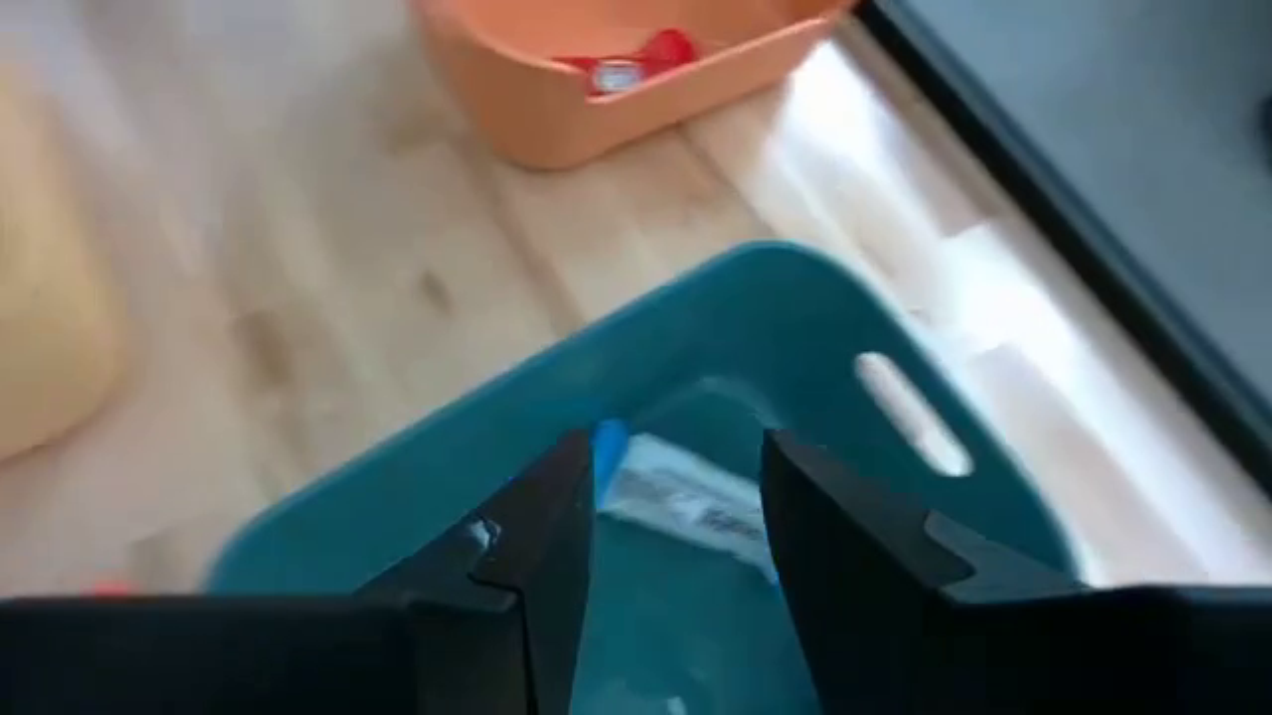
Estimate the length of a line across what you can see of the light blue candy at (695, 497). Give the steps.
Actual span ≈ 2.8 cm
Edges: (678, 537), (711, 463)
Span in pixels = √((711 − 678)² + (537 − 463)²) = 81 px
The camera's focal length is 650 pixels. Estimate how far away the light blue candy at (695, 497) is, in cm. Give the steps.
Depth = focal length × actual span ÷ span in pixels = 650 × 2.8 ÷ 81 = 22.5 cm
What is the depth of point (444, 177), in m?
0.282
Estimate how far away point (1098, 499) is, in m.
0.271
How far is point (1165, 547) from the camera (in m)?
0.268
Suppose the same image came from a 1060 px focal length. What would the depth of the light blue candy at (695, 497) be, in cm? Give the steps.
Depth = focal length × actual span ÷ span in pixels = 1060 × 2.8 ÷ 81 = 36.6 cm
